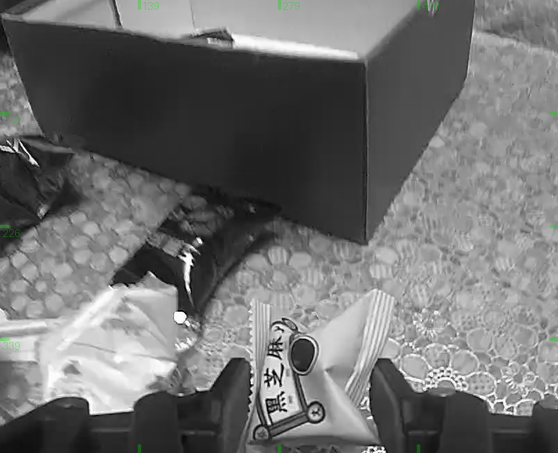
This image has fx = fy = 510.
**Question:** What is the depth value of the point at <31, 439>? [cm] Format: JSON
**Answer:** {"estimate_cm": 8}

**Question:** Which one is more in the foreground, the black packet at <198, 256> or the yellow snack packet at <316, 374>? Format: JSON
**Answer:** {"estimate": "yellow snack packet"}

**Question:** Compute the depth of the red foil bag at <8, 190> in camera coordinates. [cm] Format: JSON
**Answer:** {"estimate_cm": 28}

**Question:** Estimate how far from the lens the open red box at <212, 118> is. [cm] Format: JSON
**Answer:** {"estimate_cm": 26}

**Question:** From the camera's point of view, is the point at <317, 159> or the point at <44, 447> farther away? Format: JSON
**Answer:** {"estimate": "point at <317, 159>"}

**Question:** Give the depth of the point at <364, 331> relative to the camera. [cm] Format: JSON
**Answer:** {"estimate_cm": 14}

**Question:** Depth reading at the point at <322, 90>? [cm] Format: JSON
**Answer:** {"estimate_cm": 21}

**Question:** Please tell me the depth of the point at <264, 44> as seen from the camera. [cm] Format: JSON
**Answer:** {"estimate_cm": 46}

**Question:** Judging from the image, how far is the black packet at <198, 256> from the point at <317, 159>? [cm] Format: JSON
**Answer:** {"estimate_cm": 7}

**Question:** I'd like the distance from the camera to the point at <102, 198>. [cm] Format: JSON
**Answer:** {"estimate_cm": 32}

